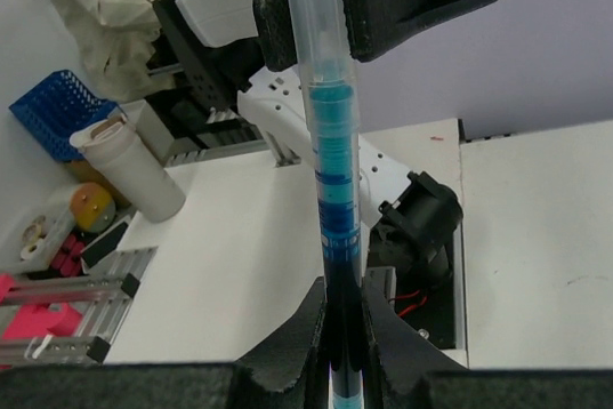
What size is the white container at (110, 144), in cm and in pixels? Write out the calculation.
True span ≈ 19.3 cm
Edge pixels: (91, 125), (177, 212)
Span in pixels = √((177 - 91)² + (212 - 125)²) = 122 px
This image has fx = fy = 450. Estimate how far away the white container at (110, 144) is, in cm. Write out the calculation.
Depth = focal length · true span / span in pixels = 450 · 19.3 / 122 = 71.2 cm
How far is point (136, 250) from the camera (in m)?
0.771
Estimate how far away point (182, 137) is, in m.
2.480
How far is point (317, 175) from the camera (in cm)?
9.8
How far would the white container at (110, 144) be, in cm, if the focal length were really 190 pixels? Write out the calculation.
Depth = focal length · true span / span in pixels = 190 · 19.3 / 122 = 30.1 cm
